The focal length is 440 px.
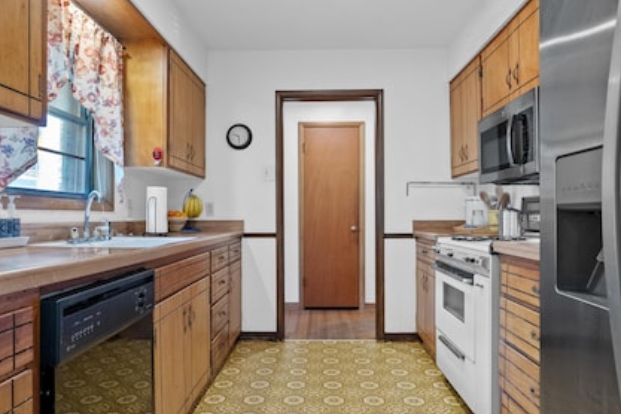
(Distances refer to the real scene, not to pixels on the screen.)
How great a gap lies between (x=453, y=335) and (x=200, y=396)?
1.49m

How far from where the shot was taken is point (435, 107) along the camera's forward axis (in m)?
3.79

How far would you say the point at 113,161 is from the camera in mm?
2757

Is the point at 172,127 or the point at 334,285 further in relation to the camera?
the point at 334,285

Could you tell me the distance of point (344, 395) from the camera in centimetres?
258

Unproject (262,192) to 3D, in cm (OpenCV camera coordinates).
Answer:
(-41, -12, 382)

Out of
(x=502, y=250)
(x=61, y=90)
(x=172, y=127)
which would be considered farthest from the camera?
(x=172, y=127)

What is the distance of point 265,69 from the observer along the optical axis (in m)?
3.85

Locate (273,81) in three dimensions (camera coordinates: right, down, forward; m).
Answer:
(-0.32, -1.08, 3.84)

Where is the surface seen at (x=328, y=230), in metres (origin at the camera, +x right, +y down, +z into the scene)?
(0.21, 0.27, 5.15)

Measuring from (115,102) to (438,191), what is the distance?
8.43ft

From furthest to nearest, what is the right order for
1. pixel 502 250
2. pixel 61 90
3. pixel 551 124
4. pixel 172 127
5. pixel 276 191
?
pixel 276 191, pixel 172 127, pixel 61 90, pixel 502 250, pixel 551 124

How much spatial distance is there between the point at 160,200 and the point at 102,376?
75.6 inches

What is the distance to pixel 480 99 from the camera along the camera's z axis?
3.04 m

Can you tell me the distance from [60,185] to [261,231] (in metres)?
1.71

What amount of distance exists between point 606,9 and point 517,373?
4.82ft

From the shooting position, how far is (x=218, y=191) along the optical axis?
12.5 ft

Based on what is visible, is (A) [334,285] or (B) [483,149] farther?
(A) [334,285]

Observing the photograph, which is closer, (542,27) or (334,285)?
(542,27)

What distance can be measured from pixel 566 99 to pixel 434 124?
288cm

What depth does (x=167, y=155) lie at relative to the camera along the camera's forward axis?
2894 millimetres

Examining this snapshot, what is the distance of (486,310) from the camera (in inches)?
81.5

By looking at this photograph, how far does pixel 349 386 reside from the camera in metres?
2.72
